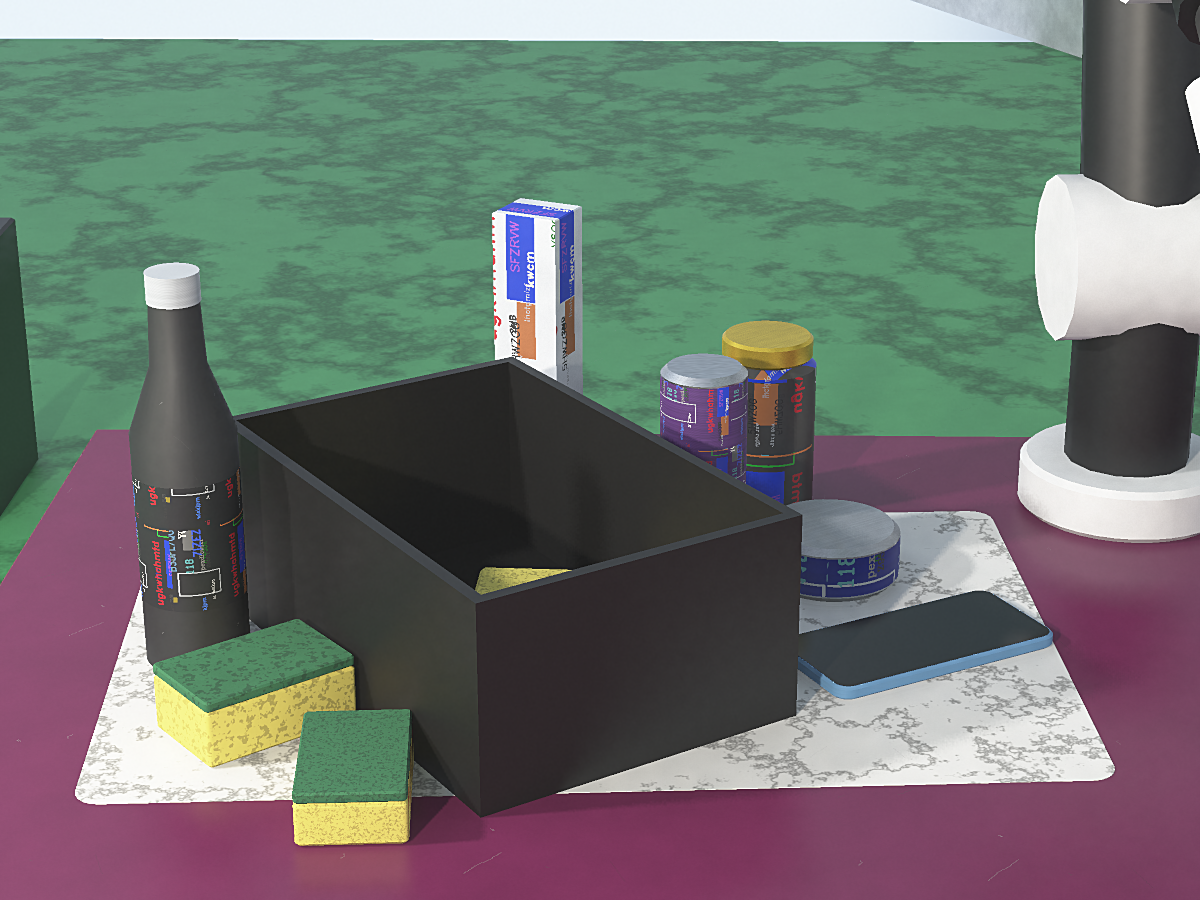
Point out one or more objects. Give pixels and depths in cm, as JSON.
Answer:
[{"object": "bottle", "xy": [185, 480], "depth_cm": 130.8}, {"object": "phone", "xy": [917, 644], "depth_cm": 136.8}]

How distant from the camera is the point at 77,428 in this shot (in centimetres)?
339.4

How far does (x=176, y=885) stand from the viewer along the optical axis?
3.766 feet

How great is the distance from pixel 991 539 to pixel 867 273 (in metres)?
2.572

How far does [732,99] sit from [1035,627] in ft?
12.979

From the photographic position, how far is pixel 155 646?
1.354 m

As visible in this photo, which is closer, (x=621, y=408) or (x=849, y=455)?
(x=849, y=455)

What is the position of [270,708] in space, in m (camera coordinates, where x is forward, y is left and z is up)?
(1.263, 0.175, -0.137)

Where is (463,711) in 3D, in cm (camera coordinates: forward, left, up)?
(119.7, 6.9, -13.2)

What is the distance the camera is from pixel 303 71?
217.08 inches

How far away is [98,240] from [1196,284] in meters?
3.071

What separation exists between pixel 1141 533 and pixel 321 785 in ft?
1.970

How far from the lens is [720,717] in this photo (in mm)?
1275

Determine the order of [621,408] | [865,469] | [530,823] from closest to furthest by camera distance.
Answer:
[530,823], [865,469], [621,408]

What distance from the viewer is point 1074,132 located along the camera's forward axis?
4.965 meters

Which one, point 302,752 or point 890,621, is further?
point 890,621

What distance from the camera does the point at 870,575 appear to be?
1.435 m

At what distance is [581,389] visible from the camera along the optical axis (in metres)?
1.633
